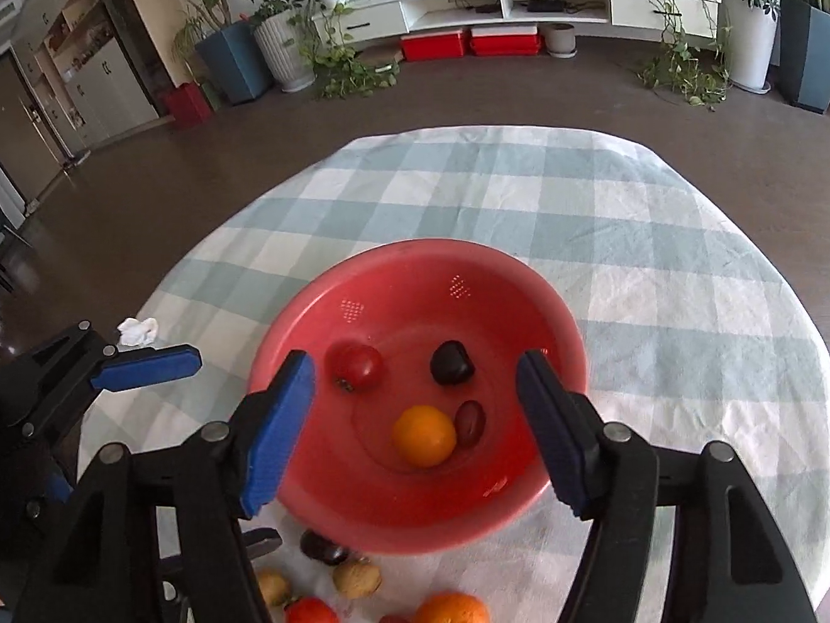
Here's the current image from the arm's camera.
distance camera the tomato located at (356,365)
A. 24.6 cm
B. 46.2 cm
A
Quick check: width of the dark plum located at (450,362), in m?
0.026 m.
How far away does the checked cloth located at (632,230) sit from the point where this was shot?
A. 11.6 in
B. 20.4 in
A
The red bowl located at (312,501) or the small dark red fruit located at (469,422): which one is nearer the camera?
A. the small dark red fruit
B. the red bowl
B
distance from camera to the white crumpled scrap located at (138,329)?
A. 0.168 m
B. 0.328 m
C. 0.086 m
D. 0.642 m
B
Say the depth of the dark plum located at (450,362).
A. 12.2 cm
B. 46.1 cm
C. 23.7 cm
C
